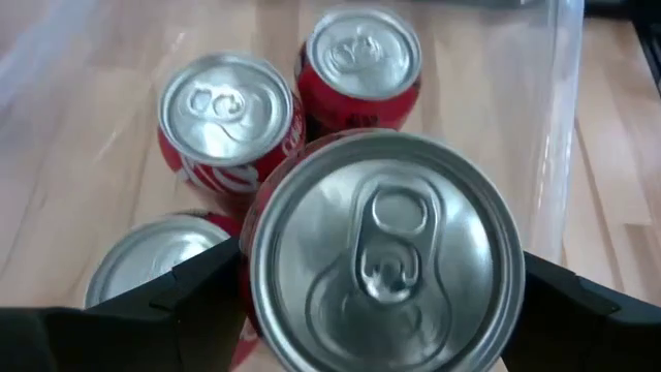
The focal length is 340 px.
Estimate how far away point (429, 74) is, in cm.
31.7
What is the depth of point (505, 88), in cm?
32.1
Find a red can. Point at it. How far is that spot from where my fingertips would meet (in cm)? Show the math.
Where the fingertips would meet: at (364, 247), depth ≈ 11.0 cm
Red can: at (230, 114), depth ≈ 14.0 cm
Forward = object depth - fingertip depth = 14.0 - 11.0 = 3.0 cm
Right of the fingertips ≈ -5.3 cm
Down from the fingertips ≈ -5.0 cm
Total distance = sqrt(forward^2 + right^2 + down^2) = sqrt(3.0^2 + (-5.3)^2 + (-5.0)^2) = 7.9 cm
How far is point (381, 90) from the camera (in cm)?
15.5
